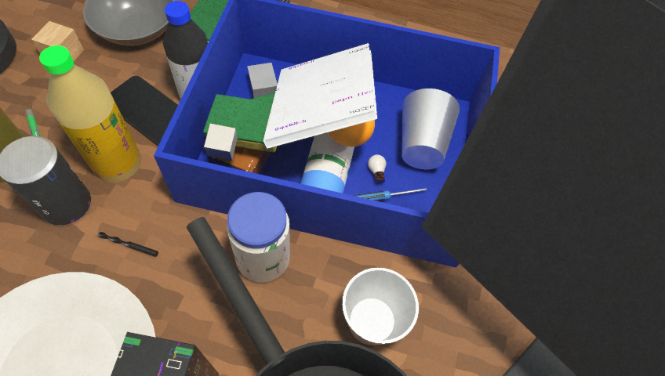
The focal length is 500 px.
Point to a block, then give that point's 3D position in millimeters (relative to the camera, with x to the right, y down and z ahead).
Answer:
[58, 37], at (-425, -233, 775)

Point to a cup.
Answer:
(379, 306)

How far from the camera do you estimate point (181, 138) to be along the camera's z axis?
651 mm

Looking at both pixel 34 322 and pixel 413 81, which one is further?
pixel 413 81

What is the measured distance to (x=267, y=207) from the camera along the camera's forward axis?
56.5cm

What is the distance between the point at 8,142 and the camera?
0.654 m

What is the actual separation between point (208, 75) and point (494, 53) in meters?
0.406

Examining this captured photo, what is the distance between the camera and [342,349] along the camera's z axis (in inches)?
20.80

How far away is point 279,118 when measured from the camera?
24.14 inches

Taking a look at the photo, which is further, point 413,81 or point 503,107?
point 413,81

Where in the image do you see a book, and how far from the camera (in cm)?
(322, 96), 62.3 cm

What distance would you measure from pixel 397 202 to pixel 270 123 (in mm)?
225

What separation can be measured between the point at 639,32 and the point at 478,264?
1.009ft

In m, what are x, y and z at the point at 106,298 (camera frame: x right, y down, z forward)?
(-0.278, 0.136, 0.615)

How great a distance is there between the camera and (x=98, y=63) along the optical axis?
0.813 m

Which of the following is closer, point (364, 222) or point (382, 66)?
point (364, 222)

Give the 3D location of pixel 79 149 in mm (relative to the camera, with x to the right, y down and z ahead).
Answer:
(-325, -50, 642)

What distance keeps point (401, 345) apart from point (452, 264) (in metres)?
0.130

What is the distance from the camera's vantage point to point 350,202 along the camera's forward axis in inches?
23.08

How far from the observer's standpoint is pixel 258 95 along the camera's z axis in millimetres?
774

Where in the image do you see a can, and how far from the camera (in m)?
[45,180], 0.582 m
